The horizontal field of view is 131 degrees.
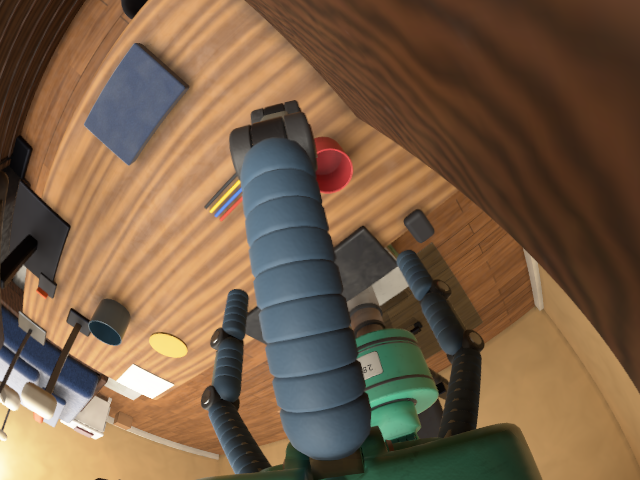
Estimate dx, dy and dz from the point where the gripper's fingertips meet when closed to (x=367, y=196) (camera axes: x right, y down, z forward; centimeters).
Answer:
(12.0, -10.2, 48.5)

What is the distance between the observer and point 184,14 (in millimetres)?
379

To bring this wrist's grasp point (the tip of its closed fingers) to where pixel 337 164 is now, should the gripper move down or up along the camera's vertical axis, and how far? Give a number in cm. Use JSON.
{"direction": "up", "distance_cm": 16.4}

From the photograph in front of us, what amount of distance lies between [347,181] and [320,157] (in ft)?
0.343

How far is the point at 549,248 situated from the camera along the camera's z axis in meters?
0.111

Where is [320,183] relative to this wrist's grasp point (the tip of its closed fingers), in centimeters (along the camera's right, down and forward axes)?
(0.7, -11.3, 38.9)

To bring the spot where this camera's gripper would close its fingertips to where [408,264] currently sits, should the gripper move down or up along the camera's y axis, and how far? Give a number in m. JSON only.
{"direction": "down", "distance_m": 0.019}

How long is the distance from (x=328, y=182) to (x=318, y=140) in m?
0.090

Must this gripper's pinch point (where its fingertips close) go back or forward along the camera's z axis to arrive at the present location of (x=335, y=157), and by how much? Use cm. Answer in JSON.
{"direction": "forward", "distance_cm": 41.8}

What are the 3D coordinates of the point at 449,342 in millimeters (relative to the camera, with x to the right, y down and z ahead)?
(67, 53, 129)

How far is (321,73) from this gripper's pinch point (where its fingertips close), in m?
0.416

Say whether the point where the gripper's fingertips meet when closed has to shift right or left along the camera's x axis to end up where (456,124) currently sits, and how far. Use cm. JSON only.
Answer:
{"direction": "right", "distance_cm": 7.9}

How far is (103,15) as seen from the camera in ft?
2.457

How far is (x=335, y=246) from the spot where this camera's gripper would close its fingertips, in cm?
54.7

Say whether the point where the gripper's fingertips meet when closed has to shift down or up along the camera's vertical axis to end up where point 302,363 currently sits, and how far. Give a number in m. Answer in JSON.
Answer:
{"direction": "down", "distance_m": 0.021}

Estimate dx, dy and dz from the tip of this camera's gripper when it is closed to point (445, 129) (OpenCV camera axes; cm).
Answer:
(8.3, -6.5, -2.5)

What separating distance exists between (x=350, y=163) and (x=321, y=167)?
112 millimetres

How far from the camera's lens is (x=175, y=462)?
3.455 m

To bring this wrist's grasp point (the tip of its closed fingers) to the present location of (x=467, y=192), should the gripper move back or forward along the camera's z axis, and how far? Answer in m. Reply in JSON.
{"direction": "forward", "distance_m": 0.030}

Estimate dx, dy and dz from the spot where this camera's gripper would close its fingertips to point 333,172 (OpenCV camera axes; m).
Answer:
(0.036, -0.146, 0.430)
